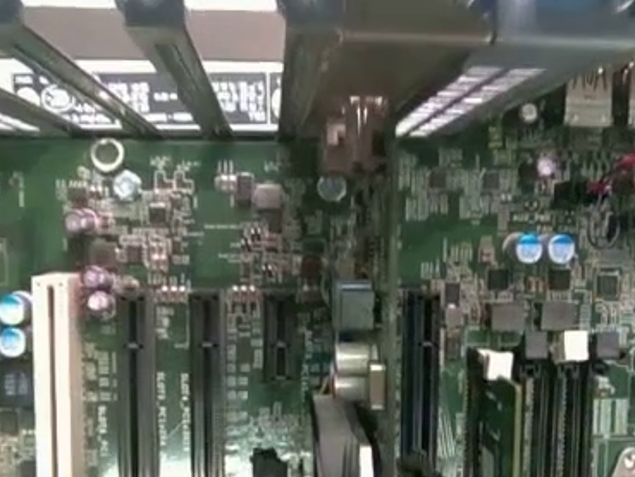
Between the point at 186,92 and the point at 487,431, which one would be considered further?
the point at 487,431

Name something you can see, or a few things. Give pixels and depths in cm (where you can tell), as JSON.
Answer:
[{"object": "gpu", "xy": [348, 470]}, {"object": "motherboard", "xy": [197, 281], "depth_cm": 19.5}]

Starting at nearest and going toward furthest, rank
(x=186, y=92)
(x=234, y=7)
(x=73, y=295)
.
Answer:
(x=234, y=7)
(x=186, y=92)
(x=73, y=295)

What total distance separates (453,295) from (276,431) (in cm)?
6.6

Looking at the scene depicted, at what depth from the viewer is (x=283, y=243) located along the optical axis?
197 millimetres

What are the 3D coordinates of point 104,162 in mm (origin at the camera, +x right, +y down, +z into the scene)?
(-61, -21, 193)

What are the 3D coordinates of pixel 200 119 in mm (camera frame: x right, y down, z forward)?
(-28, -28, 164)

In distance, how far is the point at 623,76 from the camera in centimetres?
18.7

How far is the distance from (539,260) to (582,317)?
0.022 meters

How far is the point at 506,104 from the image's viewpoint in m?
0.140

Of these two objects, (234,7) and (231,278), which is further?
(231,278)

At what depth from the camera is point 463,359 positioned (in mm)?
200

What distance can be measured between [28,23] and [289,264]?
0.118 m

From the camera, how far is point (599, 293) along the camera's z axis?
0.665ft

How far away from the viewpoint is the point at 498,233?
201 mm

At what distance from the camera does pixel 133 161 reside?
0.193 meters

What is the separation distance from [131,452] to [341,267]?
0.266 feet

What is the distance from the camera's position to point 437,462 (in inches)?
7.85
